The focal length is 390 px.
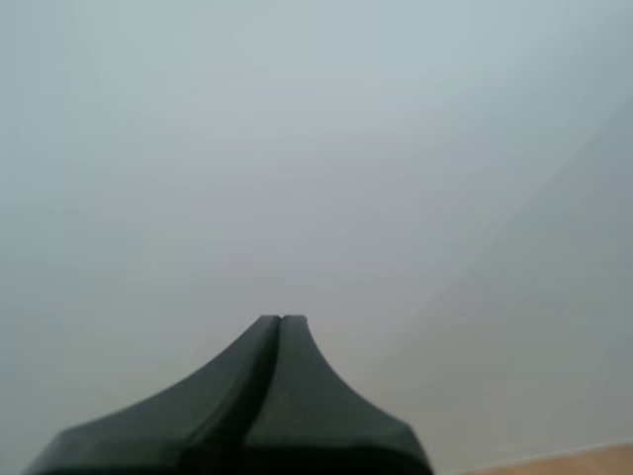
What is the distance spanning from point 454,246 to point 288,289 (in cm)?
21.2

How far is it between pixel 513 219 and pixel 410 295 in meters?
0.161

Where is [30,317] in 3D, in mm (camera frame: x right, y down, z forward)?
(-348, 96, 451)

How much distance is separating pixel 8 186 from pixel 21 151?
4.3 cm

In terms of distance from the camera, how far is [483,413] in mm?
487

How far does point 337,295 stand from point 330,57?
285 millimetres

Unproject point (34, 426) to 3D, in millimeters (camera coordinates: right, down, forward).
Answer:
(-345, 226, 455)

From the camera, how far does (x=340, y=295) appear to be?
472 millimetres

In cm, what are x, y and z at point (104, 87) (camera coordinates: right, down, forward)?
(-25.3, -17.2, 43.9)

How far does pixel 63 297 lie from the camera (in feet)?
1.485

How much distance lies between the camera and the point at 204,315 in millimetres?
463

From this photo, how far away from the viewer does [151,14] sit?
1.430 ft

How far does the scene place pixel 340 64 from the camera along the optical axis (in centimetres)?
45.6

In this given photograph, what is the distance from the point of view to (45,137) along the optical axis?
0.440 metres

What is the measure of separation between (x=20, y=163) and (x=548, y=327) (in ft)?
2.203

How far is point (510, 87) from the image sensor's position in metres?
0.472

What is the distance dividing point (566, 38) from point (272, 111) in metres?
0.375

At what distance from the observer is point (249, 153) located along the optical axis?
17.95 inches
